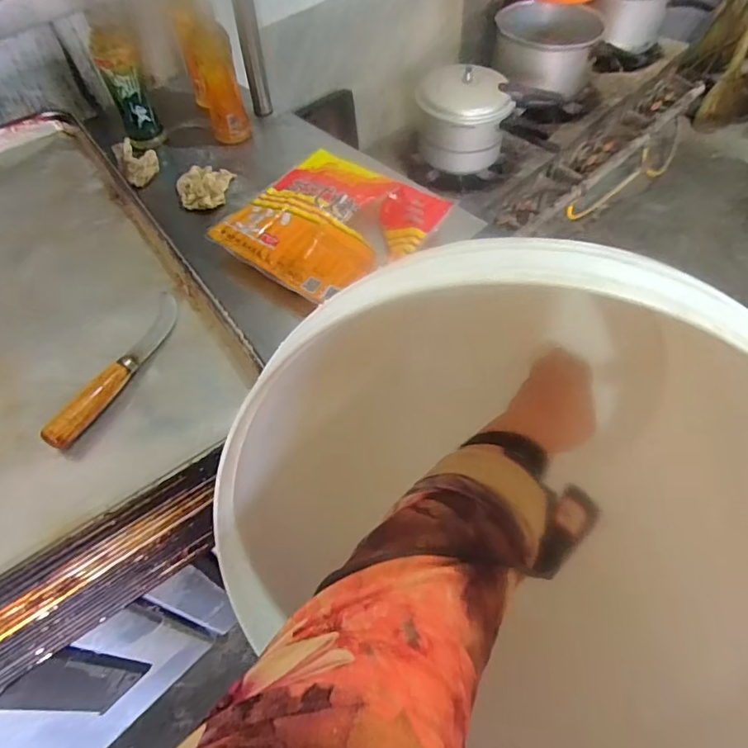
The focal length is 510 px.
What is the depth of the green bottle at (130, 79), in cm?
90.8
